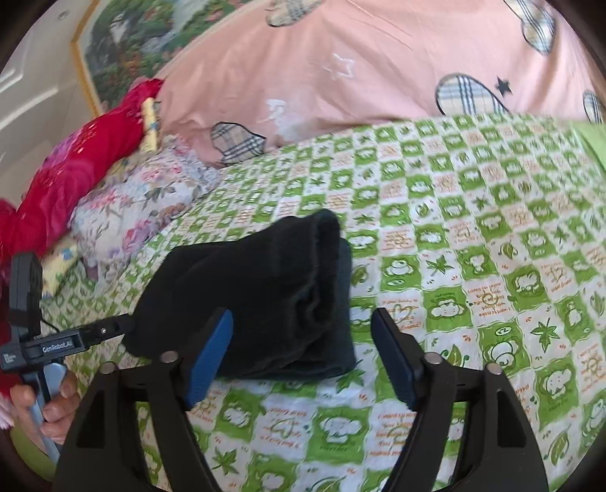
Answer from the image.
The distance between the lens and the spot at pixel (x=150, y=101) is 52 centimeters.
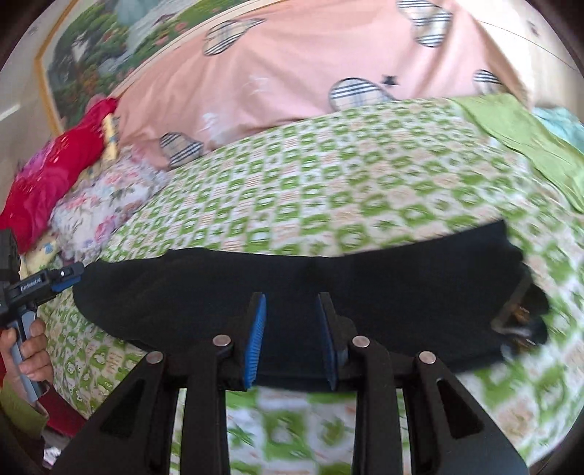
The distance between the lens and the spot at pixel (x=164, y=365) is 6 centimeters.
